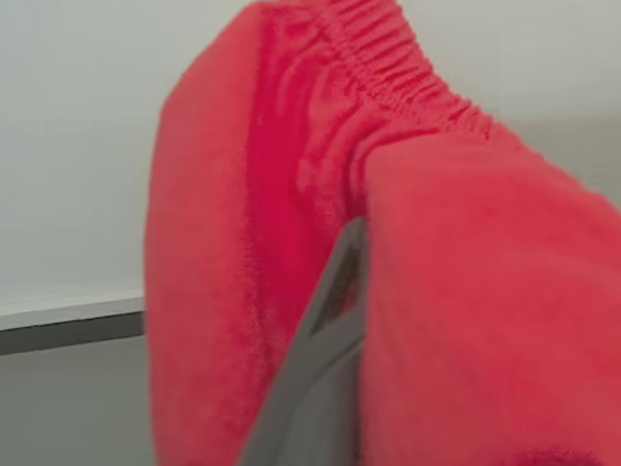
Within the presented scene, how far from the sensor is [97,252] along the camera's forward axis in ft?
2.42

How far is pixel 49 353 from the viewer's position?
70.5cm

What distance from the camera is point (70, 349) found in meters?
0.70

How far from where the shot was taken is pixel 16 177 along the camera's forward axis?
0.67 m

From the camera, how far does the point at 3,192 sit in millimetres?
679

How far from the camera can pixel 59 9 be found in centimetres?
55.5

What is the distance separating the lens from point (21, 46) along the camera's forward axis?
0.58 m
